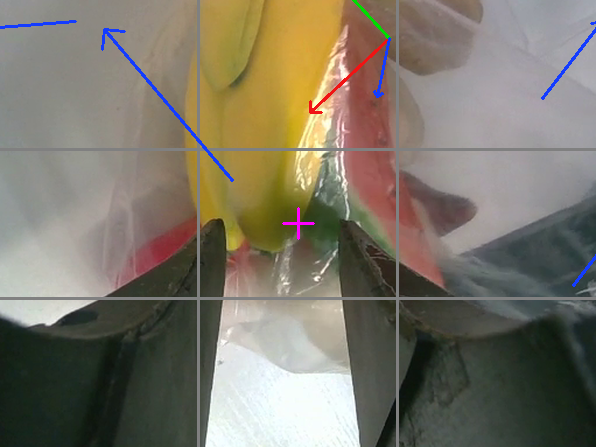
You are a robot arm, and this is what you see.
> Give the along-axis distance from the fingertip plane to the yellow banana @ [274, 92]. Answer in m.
0.024
